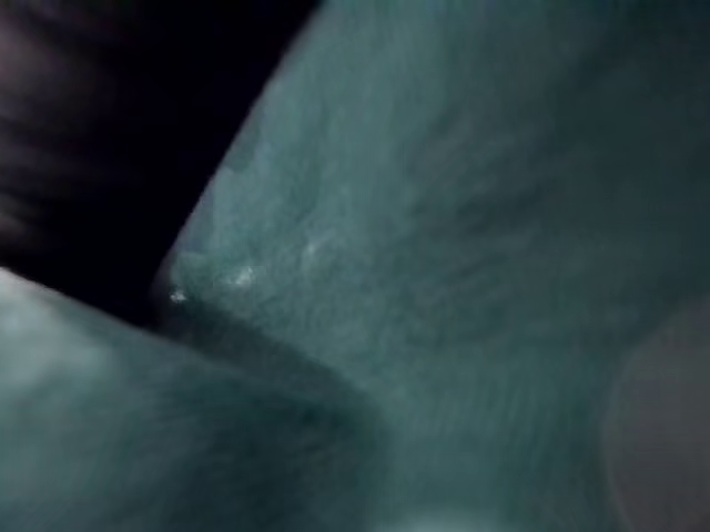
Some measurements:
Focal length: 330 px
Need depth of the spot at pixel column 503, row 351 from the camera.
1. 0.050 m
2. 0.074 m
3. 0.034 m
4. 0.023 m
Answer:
2
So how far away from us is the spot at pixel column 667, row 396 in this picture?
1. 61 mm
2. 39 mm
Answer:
1
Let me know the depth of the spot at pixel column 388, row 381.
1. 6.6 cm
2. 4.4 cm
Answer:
1
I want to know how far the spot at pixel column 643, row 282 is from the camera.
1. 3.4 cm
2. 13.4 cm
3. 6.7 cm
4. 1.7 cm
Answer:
3
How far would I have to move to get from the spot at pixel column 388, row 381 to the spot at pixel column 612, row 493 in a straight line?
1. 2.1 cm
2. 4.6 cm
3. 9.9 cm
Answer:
2
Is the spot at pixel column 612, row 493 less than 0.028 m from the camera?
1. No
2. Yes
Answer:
1
